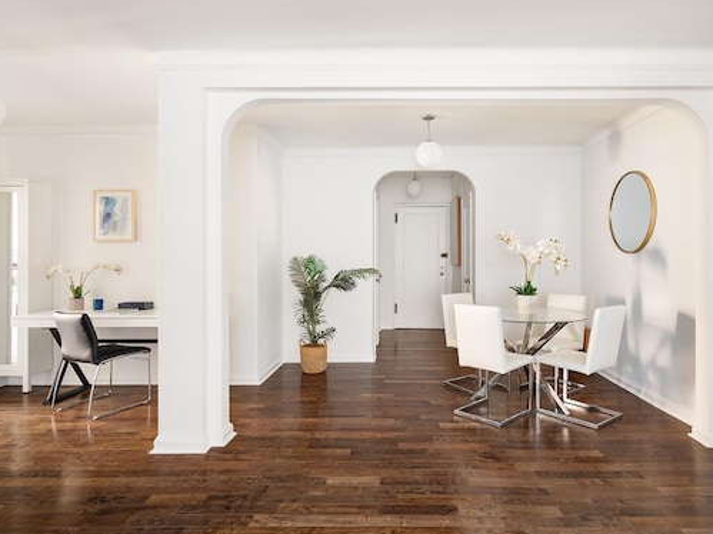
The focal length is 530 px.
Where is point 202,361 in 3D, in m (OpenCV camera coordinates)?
(-0.96, 0.59, 3.36)

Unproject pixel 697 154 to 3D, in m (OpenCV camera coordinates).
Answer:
(2.30, -0.75, 3.41)

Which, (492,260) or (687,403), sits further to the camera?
(492,260)

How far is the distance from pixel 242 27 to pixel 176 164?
95cm

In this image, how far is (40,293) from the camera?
5022mm

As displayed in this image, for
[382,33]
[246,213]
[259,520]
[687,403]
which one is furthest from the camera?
[246,213]

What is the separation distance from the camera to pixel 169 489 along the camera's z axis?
2866 mm

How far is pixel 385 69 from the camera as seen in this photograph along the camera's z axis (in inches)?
128

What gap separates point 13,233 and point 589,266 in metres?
5.68

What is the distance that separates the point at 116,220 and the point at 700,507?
198 inches

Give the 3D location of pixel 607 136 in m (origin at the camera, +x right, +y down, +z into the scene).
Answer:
(2.50, -1.30, 5.06)

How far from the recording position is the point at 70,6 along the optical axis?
2693mm

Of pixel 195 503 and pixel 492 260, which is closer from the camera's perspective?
pixel 195 503

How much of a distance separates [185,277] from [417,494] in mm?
1886

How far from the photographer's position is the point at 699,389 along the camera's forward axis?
11.0 feet

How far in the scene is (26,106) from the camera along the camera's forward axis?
4.50 metres

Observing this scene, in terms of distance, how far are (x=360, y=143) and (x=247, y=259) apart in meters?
1.81

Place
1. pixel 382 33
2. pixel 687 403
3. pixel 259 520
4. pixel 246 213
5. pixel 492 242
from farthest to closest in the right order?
pixel 492 242, pixel 246 213, pixel 687 403, pixel 382 33, pixel 259 520

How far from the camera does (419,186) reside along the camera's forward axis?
26.7ft

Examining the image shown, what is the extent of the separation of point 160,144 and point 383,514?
98.8 inches

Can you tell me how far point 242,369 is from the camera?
5.05m

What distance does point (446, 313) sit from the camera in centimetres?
491
